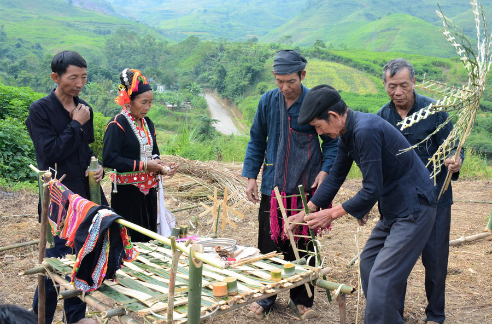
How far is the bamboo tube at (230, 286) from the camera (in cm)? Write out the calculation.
Opposite edges: (230, 276), (230, 295)
Physical span ≈ 9.7 cm
Apparent span = 295 − 276 = 19 px
Focal length ≈ 420 px
Distance = focal length × physical span ÷ apparent span = 420 × 9.7 ÷ 19 = 214.4 cm
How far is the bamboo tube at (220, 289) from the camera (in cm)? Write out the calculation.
Opposite edges: (220, 281), (220, 297)
Physical span ≈ 8.3 cm
Apparent span = 297 − 281 = 16 px
Distance = focal length × physical span ÷ apparent span = 420 × 8.3 ÷ 16 = 217.9 cm
